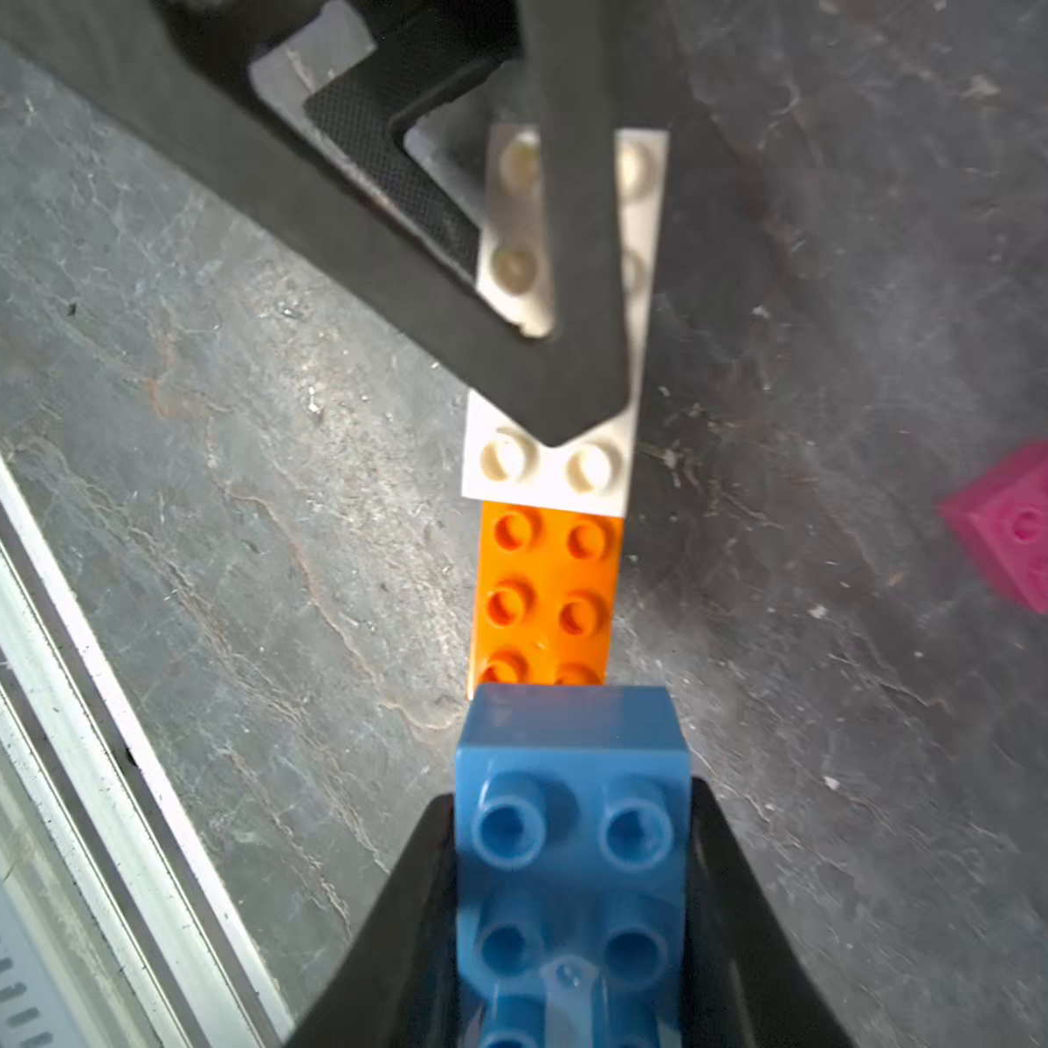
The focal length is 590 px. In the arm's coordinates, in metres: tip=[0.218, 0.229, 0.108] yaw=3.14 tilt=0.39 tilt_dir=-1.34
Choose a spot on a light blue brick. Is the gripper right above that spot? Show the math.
Light blue brick: pixel (574, 770)
Where the gripper would land: (557, 841)
Error right in the picture ≈ 0.003 m
Error up in the picture ≈ 0.020 m
Picture right, in the arm's axes = (cos(yaw), sin(yaw)) = (cos(3.14), sin(3.14)) = (-1.000, 0.002)
Picture up, in the arm's axes = (-sin(yaw), cos(yaw)) = (-0.002, -1.000)
Move = error right × picture right + error up × picture up = 0.003 × (-1.000, 0.002) + 0.020 × (-0.002, -1.000) = (-0.003, -0.020) m
Target = tip + move = (0.218, 0.229) + (-0.003, -0.020) = (0.215, 0.209) m
Length of the move = √((-0.003)² + (-0.020)²) = 0.02022 m
Lined up (within 0.02 m)? 0.02022 ≥ 0.02, so no
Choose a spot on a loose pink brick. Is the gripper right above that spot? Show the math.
Loose pink brick: pixel (1045, 526)
Where the gripper would land: (557, 841)
Error right in the picture ≈ 0.120 m
Error up in the picture ≈ 0.041 m
Picture right, in the arm's axes = (cos(yaw), sin(yaw)) = (cos(3.14), sin(3.14)) = (-1.000, 0.002)
Picture up, in the arm's axes = (-sin(yaw), cos(yaw)) = (-0.002, -1.000)
Move = error right × picture right + error up × picture up = 0.120 × (-1.000, 0.002) + 0.041 × (-0.002, -1.000) = (-0.120, -0.041) m
Target = tip + move = (0.218, 0.229) + (-0.120, -0.041) = (0.098, 0.188) m
Length of the move = √((-0.120)² + (-0.041)²) = 0.127 m
Lined up (within 0.02 m)? 0.127 ≥ 0.02, so no
